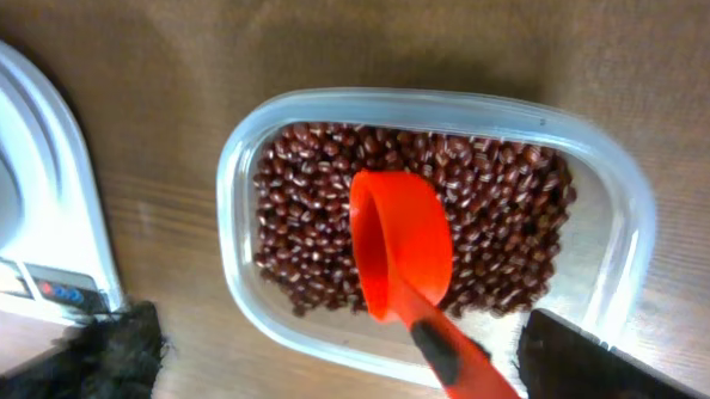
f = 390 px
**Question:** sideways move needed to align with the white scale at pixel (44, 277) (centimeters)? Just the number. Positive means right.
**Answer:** -23

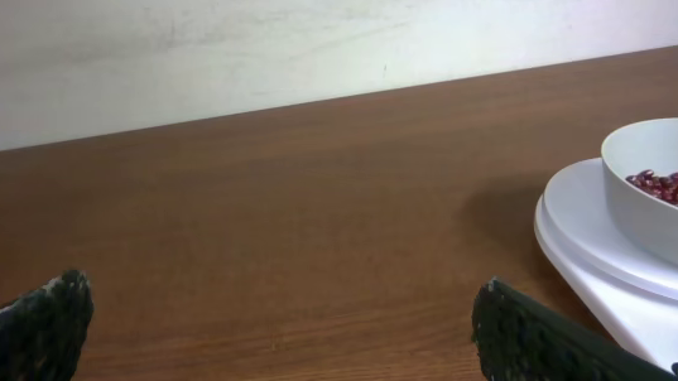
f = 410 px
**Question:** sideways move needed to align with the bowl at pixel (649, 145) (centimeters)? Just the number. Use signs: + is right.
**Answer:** +26

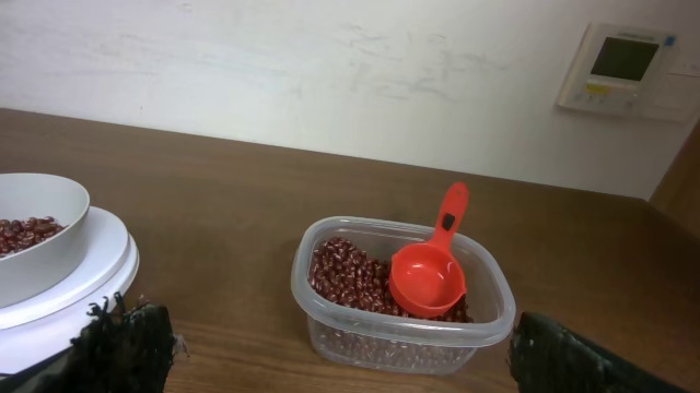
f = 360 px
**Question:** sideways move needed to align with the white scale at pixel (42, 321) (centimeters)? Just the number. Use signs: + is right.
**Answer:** -21

